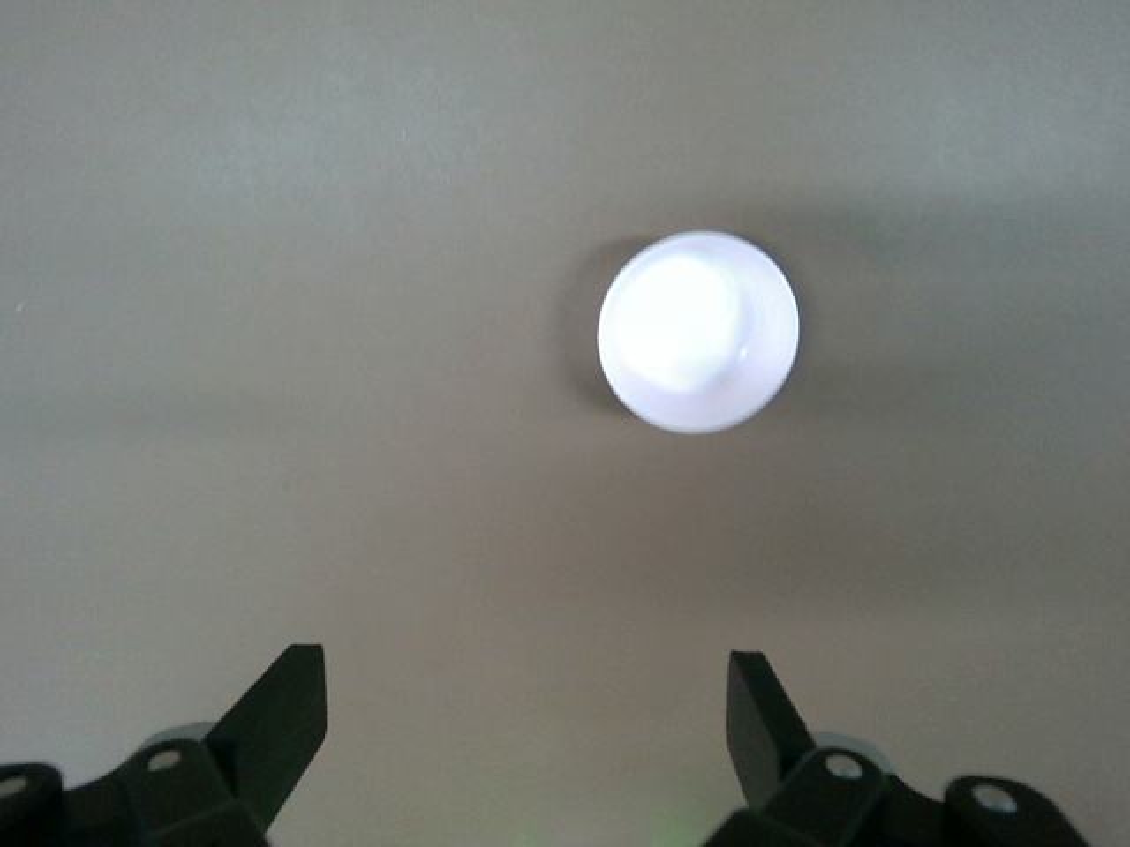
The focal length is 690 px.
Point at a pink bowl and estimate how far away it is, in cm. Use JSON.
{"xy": [698, 332], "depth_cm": 43.7}
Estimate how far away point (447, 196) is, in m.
0.422
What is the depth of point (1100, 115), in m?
0.402
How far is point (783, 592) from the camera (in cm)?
50.4
